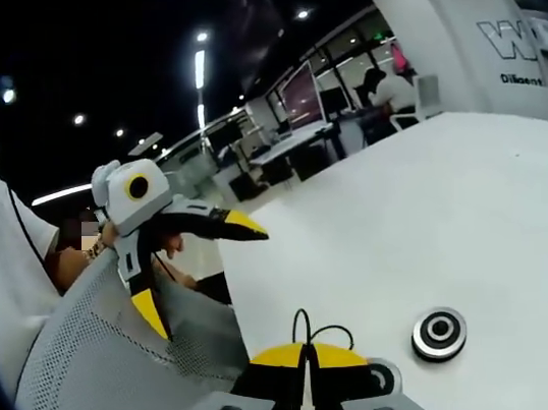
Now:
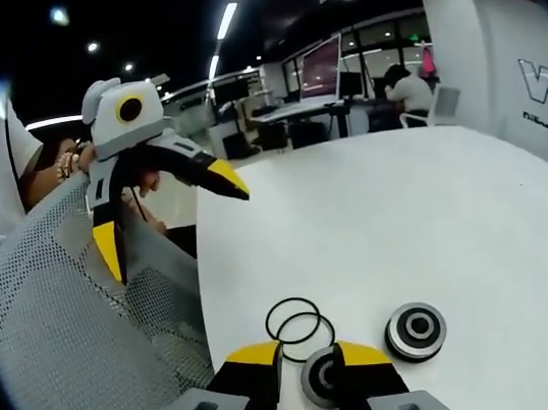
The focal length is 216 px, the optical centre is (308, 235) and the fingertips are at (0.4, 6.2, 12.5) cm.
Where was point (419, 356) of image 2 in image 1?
[443, 356]
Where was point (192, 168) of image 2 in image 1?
[210, 224]
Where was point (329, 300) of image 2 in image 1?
[357, 320]
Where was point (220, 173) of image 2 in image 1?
[237, 222]
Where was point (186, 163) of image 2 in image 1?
[204, 221]
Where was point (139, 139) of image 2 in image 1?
[153, 211]
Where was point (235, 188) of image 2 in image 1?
[254, 232]
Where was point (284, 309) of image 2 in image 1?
[322, 337]
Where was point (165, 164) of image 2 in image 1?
[184, 226]
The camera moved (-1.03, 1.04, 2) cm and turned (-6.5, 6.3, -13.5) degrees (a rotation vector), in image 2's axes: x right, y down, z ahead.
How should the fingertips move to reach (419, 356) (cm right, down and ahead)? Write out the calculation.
Match in image 1: (443, 356)
Lens distortion: too large to triangulate
Depth by eye ≈ 10.6 cm
Right of the camera ≈ 6.9 cm
Down from the camera ≈ 7.5 cm
Offset = (right, down, depth) − fingertips = (6.9, 7.5, 10.6) − (0.4, 6.2, 12.5) = (6.5, 1.3, -1.9) cm
Between the fingers? no
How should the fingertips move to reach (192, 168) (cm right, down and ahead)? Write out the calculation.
Match in image 1: (210, 224)
Lens distortion: too large to triangulate
Depth by eye ≈ 17.0 cm
Right of the camera ≈ -10.7 cm
Down from the camera ≈ -6.2 cm
Offset = (right, down, depth) − fingertips = (-10.7, -6.2, 17.0) − (0.4, 6.2, 12.5) = (-11.1, -12.4, 4.5) cm
Between the fingers? no
